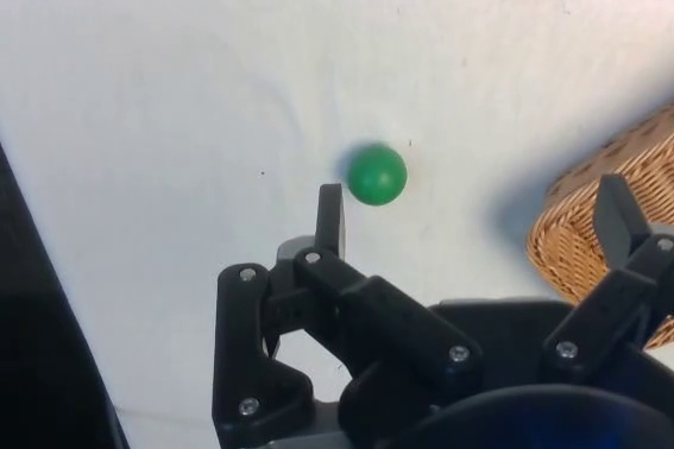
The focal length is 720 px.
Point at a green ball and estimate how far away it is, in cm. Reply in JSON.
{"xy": [376, 172], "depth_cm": 50.8}
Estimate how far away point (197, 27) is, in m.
0.471
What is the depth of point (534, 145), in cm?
54.3
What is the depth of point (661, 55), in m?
0.501
